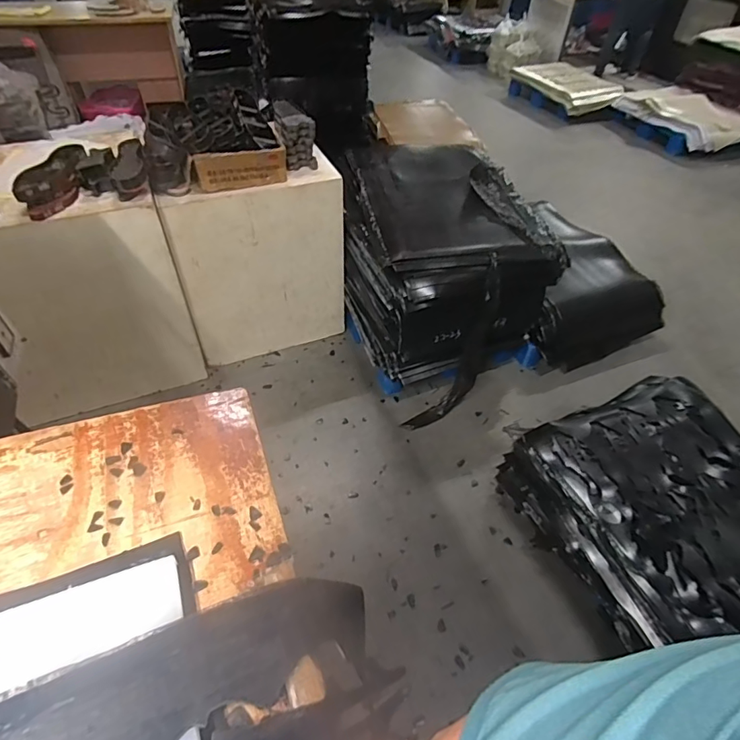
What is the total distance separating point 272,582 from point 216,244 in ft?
4.38

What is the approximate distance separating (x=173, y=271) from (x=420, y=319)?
32.92 inches

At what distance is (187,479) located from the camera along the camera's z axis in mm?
600

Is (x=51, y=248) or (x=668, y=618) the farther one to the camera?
(x=51, y=248)

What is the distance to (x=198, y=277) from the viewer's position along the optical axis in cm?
164.4

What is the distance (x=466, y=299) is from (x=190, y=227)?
921 mm

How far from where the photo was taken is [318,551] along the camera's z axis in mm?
1425

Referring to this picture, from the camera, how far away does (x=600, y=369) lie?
199.2 centimetres

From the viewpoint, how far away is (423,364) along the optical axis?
1725 millimetres

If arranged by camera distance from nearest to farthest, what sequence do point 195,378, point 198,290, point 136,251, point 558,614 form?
point 558,614, point 136,251, point 198,290, point 195,378

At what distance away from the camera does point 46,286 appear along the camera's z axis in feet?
4.76

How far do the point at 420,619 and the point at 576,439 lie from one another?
0.67m

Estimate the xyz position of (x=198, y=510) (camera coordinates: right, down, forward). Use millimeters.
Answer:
(-208, 170, 574)

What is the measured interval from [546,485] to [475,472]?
36.7cm

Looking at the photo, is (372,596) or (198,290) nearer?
(372,596)

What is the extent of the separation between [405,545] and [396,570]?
8.5 centimetres

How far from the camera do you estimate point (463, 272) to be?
4.970 ft

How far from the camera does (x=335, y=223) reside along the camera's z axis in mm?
1716

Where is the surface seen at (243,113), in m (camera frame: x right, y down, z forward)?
(-0.414, -0.843, 1.559)

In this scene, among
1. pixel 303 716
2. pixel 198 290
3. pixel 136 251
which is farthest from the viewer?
pixel 198 290

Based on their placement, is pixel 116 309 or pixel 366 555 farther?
pixel 116 309

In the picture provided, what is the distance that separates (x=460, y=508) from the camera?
1563mm

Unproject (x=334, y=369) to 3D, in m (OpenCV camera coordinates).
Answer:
(-0.150, -0.001, 1.980)
